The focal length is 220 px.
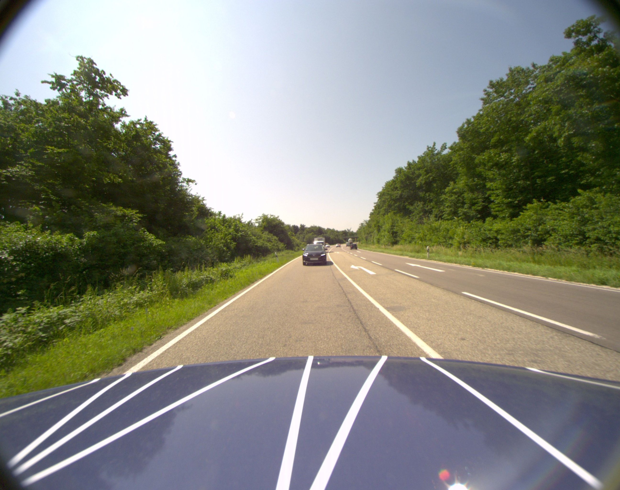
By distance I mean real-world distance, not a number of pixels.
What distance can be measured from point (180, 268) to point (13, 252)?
22.4 feet

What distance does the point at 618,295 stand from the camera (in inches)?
242

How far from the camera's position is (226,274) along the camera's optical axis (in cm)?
1164

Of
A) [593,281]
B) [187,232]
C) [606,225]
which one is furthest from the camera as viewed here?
[187,232]

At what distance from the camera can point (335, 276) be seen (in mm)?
11528

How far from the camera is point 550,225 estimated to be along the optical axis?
12673 millimetres

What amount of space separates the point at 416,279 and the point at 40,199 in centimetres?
1990

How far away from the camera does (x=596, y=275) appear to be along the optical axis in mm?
8191

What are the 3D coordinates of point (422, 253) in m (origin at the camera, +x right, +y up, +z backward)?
(12.19, -0.60, -23.82)

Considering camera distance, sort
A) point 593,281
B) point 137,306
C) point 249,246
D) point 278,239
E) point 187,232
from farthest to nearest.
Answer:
1. point 278,239
2. point 249,246
3. point 187,232
4. point 593,281
5. point 137,306

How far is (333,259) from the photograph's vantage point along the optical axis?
23348mm

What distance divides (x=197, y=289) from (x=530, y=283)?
12677 millimetres

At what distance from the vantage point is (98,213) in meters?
10.7

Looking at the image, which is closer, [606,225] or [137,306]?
[137,306]

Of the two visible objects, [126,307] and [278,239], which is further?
[278,239]

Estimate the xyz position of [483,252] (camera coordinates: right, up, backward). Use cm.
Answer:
(1160, -34, -1465)

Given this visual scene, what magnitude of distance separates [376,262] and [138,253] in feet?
52.7

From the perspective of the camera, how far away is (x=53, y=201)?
1077 cm

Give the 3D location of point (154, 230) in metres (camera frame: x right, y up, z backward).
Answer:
(-14.02, 1.48, -19.46)

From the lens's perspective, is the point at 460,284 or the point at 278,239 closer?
the point at 460,284

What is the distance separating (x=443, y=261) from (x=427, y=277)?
747cm

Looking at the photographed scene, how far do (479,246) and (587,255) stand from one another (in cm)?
736

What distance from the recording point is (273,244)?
1614 inches
